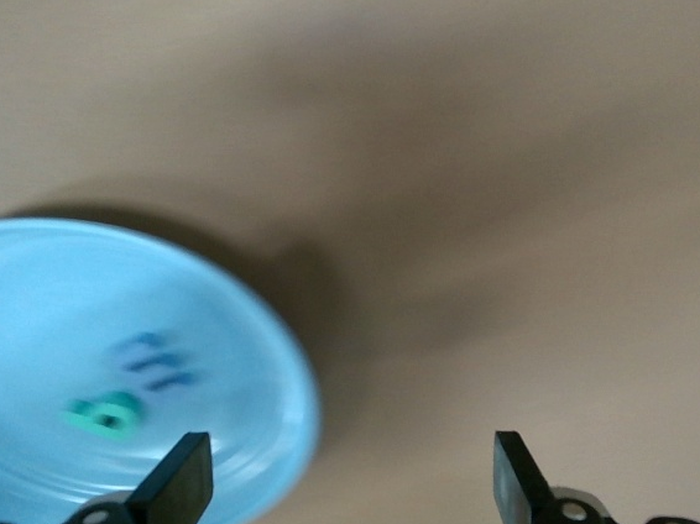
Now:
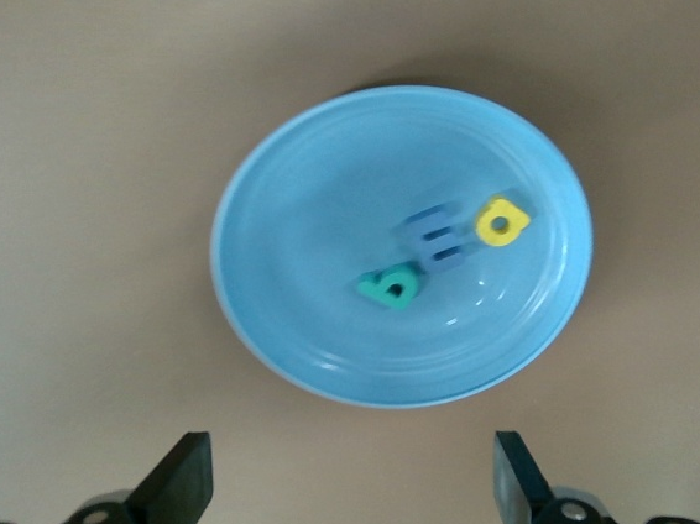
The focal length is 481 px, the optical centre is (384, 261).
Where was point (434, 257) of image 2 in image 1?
[149, 388]
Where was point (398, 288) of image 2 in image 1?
[112, 420]
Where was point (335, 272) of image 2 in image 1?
[37, 399]
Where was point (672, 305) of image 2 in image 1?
[440, 437]
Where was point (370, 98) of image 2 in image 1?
[13, 228]
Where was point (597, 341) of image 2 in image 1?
[366, 471]
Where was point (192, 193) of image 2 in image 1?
out of view
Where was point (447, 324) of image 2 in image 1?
hidden
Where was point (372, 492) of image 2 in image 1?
out of view
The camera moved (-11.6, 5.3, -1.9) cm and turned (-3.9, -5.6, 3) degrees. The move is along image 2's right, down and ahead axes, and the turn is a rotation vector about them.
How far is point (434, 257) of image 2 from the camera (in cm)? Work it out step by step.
In image 1: (149, 388)
Lens distortion: small
Without the rotation = (149, 388) rotated by (3.9, 5.6, -3) degrees = (214, 359)
Shift in x = 214 − 434 = -220 px
Pixels from centre = 214 − 384 = -170 px
Depth = (focal length × move right − pixels from centre × move ahead) ÷ shift = (481 × (-11.6) − (-170) × (-1.9)) ÷ (-220) = (-5579.6 − 323) ÷ (-220) = -5902.6 ÷ (-220) = 26.8 cm
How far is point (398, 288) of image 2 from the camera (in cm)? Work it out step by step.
In image 1: (112, 420)
Lens distortion: small
Without the rotation = (112, 420) rotated by (3.9, 5.6, -3) degrees = (183, 390)
Shift in x = 183 − 398 = -215 px
Pixels from centre = 183 − 384 = -201 px
Depth = (focal length × move right − pixels from centre × move ahead) ÷ shift = (481 × (-11.6) − (-201) × (-1.9)) ÷ (-215) = (-5579.6 − 381.9) ÷ (-215) = -5961.5 ÷ (-215) = 27.7 cm
